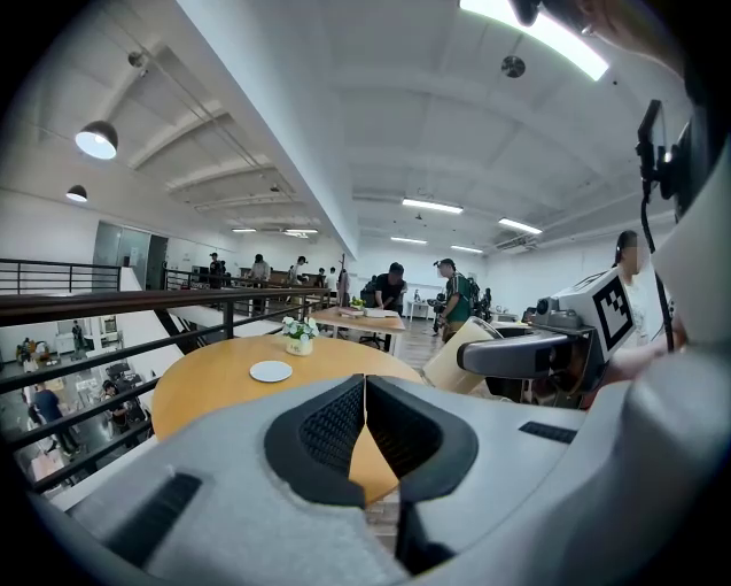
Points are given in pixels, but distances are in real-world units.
distance from the spot at pixel column 388, row 164 to the spot at pixel column 339, row 255?
3.58 m.
Report the point-to-point distance between the spot at pixel column 352, row 152 and the spot at pixel column 512, row 303.
6.51 m.
Checking: how far is the spot at pixel column 512, row 303 from my camera right now?
4.96 m.
I need the actual distance from the spot at pixel column 293, row 231 to the spot at pixel column 275, row 371, not the on-screen one.
6.36 m.
So how far away from us is the spot at pixel column 388, row 164 in this picture?
2.90 m.
Could you estimate how far the spot at pixel column 275, row 371 is from the camera?
0.57 m.
